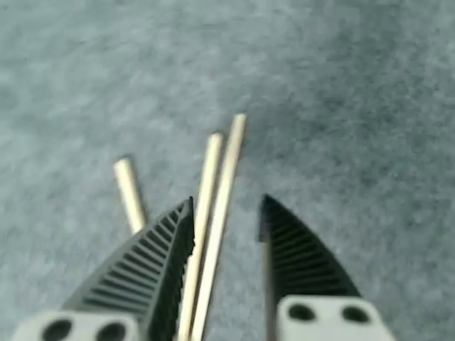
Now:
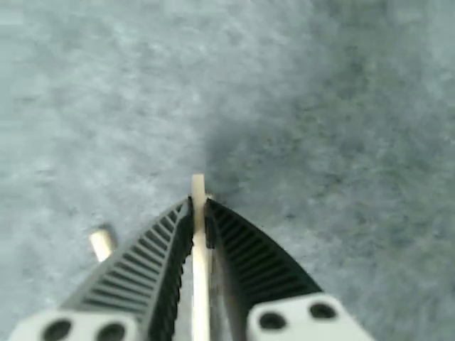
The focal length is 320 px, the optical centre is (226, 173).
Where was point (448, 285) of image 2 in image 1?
[409, 217]
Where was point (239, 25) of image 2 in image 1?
out of view
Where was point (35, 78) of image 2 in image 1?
[57, 20]
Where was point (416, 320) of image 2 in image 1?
[381, 247]
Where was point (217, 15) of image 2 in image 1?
out of view
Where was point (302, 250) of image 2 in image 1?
[286, 184]
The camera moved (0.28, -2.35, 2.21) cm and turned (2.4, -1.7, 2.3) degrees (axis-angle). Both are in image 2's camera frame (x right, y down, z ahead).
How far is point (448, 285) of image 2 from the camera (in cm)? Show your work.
Same point in image 1: (409, 217)
Lens distortion: small
Corrected for the turn = (409, 217) rotated by (-2.4, 1.7, -2.3) degrees = (425, 224)
Parallax in y = 224 - 285 = -61 px
Pixels from centre = 224 - 173 = 51 px
Depth = (focal length * move down - pixels from centre * move ahead) / parallax = (320 * (-2.35) - 51 * 2.21) / (-61) = (-752 - 112.71) / (-61) = -864.71 / (-61) = 14.2 cm
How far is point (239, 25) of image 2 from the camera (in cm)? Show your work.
Same point in image 1: out of view, so can't triangulate
Estimated depth ≈ 12.9 cm
